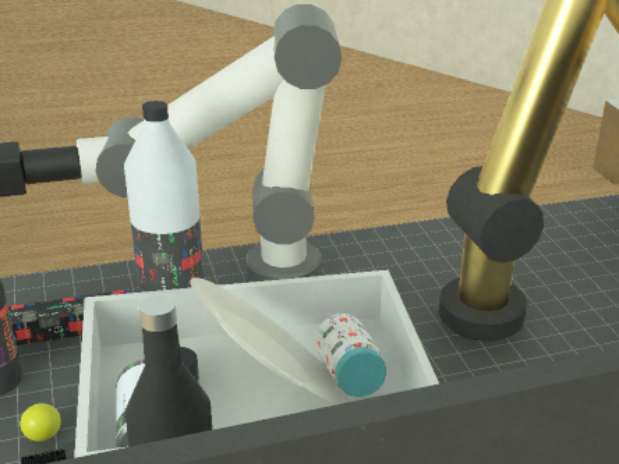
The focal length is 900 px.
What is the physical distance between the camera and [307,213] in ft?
4.176

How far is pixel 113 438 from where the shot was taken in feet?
3.510

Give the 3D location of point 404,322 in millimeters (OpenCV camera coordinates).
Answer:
(122, 116, 1142)

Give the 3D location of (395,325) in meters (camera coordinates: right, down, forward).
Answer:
(0.113, 0.124, 1.185)

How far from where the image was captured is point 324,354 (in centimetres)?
112.6

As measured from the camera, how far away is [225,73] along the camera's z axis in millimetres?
1230

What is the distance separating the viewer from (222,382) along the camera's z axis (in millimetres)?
1155

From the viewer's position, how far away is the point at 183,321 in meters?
1.223

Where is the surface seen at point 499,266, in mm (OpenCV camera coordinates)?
(256, 47, 1197)

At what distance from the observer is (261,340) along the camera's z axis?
110.6 centimetres

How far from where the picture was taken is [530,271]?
54.64 inches

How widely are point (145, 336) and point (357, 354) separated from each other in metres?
0.342

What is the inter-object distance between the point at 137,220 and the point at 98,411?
0.242 meters

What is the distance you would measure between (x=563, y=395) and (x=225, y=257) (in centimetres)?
94.2

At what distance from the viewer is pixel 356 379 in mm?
1069

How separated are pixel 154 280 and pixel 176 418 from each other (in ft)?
1.406
